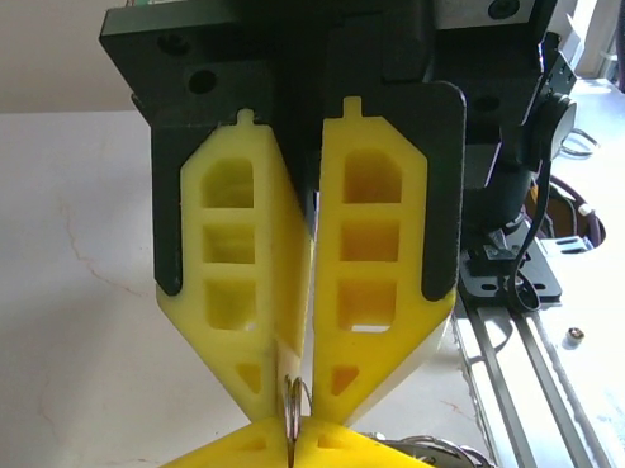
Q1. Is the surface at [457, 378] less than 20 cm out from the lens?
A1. no

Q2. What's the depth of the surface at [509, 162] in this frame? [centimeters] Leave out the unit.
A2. 35.5

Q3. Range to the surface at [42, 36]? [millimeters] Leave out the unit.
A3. 629

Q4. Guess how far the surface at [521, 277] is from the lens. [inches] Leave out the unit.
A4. 14.4

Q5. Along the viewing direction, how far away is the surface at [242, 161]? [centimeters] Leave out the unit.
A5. 9.8

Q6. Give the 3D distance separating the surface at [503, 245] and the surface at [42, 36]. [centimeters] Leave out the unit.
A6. 60.7

